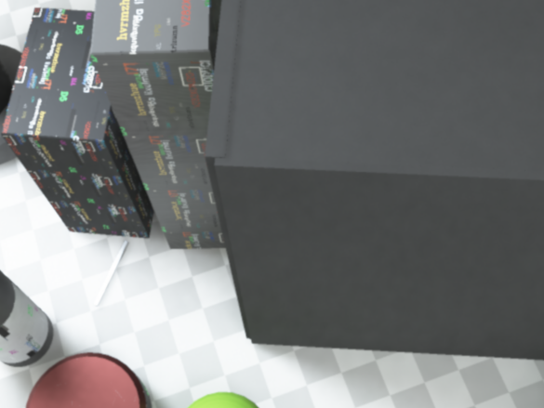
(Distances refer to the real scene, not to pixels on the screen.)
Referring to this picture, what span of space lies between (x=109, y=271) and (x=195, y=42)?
286 millimetres

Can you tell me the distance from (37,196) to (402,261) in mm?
357

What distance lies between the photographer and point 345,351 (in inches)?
23.43

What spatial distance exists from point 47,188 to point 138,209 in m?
0.07

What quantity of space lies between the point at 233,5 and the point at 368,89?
0.238 ft

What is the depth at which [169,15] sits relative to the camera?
1.283 feet

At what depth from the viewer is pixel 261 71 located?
1.112ft

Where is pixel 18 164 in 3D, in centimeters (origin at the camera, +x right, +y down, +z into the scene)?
(-21.2, -3.3, 66.6)

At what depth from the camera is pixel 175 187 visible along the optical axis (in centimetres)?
52.4

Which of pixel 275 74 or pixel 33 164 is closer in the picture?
pixel 275 74

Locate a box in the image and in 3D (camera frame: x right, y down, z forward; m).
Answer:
(164,93), at (-0.056, -0.058, 0.417)

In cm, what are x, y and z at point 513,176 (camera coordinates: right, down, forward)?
(9.6, -1.1, 31.6)

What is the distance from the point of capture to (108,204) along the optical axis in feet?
1.89

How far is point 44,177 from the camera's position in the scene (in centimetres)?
54.5

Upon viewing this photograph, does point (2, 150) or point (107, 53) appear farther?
point (2, 150)

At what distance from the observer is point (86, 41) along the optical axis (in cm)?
51.4

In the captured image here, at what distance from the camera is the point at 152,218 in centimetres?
63.9

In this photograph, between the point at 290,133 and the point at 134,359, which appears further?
the point at 134,359
